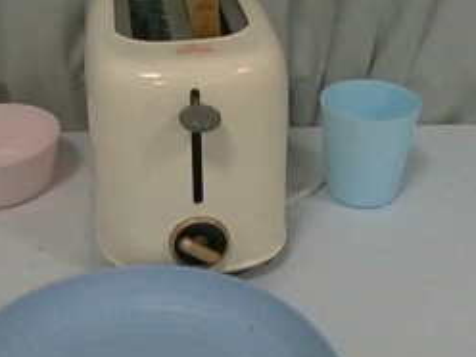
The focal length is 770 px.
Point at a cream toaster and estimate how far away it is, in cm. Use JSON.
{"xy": [187, 110], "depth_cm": 44.6}
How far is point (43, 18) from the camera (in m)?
0.64
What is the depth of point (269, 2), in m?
0.62
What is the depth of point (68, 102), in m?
0.69
